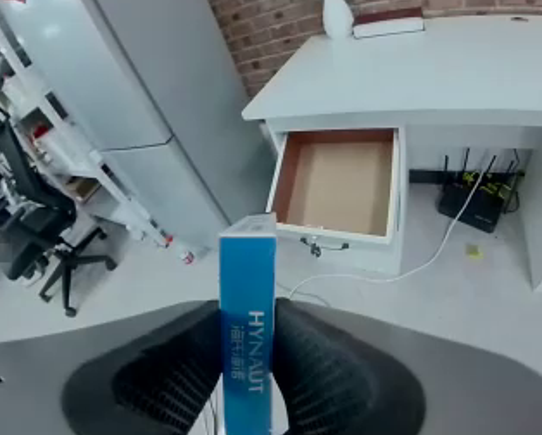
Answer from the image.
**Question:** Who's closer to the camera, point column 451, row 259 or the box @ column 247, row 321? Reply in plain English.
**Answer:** In the depth comparison of point column 451, row 259 and the box @ column 247, row 321, the closer one is the box @ column 247, row 321.

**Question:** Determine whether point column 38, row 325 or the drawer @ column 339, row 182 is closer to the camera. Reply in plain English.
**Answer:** Of point column 38, row 325 and the drawer @ column 339, row 182, the shallower in depth is the drawer @ column 339, row 182.

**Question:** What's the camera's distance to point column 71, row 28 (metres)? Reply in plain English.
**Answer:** Point column 71, row 28 appears at a camera distance of 0.52 m.

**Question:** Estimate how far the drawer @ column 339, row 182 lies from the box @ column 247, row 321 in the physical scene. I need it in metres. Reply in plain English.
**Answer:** A string stretched from the box @ column 247, row 321 to the drawer @ column 339, row 182 would measure 0.67 m.

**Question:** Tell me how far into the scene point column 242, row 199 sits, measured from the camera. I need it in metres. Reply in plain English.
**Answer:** The camera sees point column 242, row 199 at a depth of 1.27 m.

